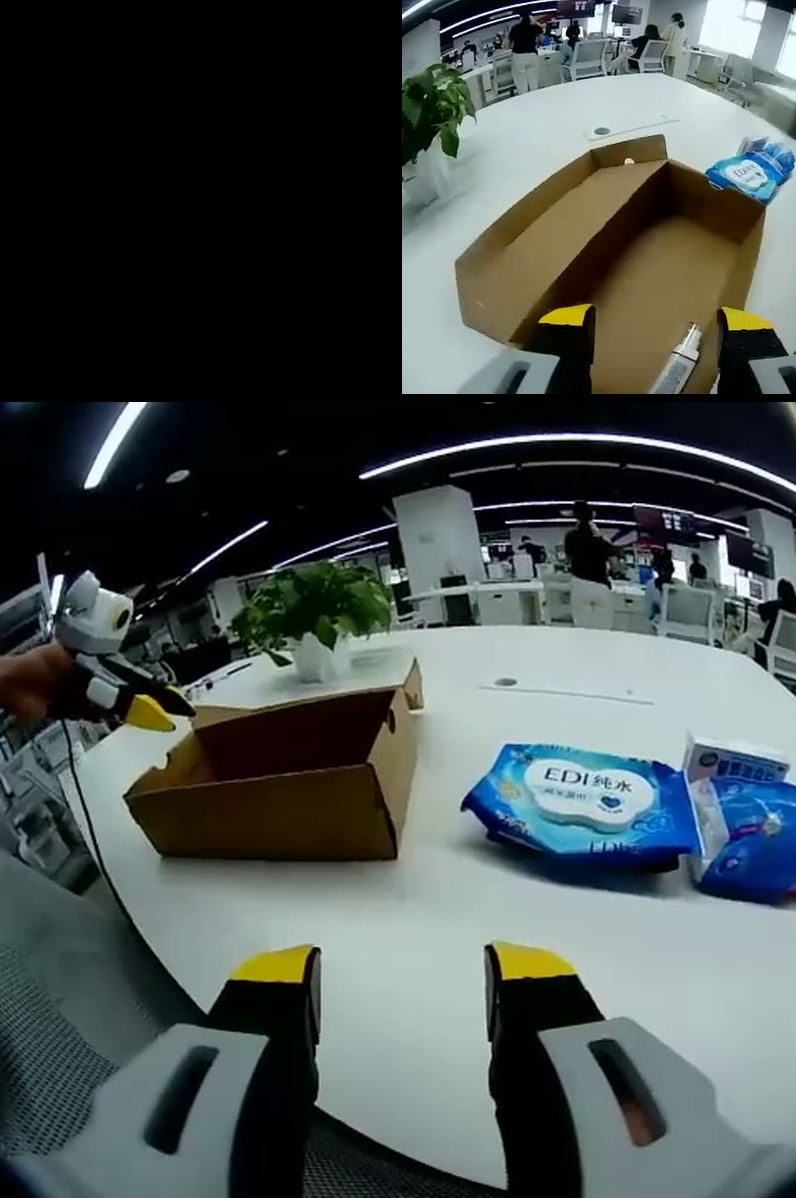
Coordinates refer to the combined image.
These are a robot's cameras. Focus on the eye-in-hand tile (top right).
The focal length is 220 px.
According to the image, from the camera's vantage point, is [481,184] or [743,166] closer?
[743,166]

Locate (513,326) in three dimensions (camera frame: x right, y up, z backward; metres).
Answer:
(-0.079, -0.103, -0.145)

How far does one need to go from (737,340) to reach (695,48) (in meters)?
5.111

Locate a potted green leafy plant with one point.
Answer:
(404,130)

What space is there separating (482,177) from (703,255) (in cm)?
47.0

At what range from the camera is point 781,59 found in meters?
2.307

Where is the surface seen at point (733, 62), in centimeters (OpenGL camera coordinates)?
(179.4, 207.5, -222.2)

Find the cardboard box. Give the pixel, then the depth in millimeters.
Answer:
(627,250), 286 millimeters

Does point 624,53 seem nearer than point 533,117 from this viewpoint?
No

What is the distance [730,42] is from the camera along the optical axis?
295.9cm

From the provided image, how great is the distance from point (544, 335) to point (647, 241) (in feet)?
0.781

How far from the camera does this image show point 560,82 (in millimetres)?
2579

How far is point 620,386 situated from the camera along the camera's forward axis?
0.532 ft

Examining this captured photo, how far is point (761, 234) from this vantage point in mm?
186

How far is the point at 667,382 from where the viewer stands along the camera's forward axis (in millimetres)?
140

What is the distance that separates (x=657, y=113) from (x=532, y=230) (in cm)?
52.6

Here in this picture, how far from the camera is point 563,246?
215 millimetres

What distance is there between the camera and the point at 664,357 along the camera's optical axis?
17.9cm

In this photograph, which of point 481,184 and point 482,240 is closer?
point 482,240
